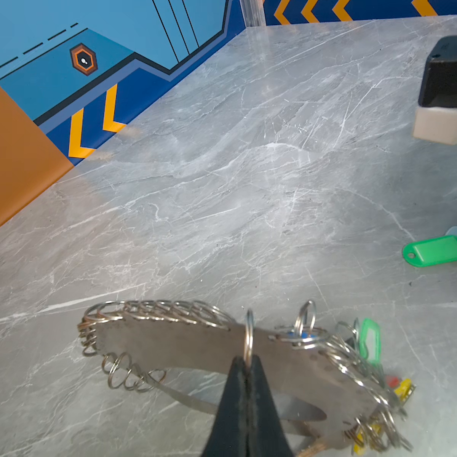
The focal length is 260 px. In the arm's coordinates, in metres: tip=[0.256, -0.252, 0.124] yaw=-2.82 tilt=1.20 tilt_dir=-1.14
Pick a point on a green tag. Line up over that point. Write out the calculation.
Green tag: at (442, 250)
Where the gripper would land: (286, 413)
Gap right in the picture ≈ 0.138 m
Gap up in the picture ≈ 0.095 m
Picture right, in the arm's axes = (cos(yaw), sin(yaw)) = (cos(-2.82), sin(-2.82)) = (-0.949, -0.316)
Picture up, in the arm's axes = (-sin(yaw), cos(yaw)) = (0.316, -0.949)
Move = gap right × picture right + gap up × picture up = 0.138 × (-0.949, -0.316) + 0.095 × (0.316, -0.949) = (-0.101, -0.134) m
New position = tip + move = (0.256, -0.252) + (-0.101, -0.134) = (0.155, -0.386) m
Distance to move = √((-0.101)² + (-0.134)²) = 0.168 m
Lined up already (within 0.02 m)? 0.168 ≥ 0.02, so no
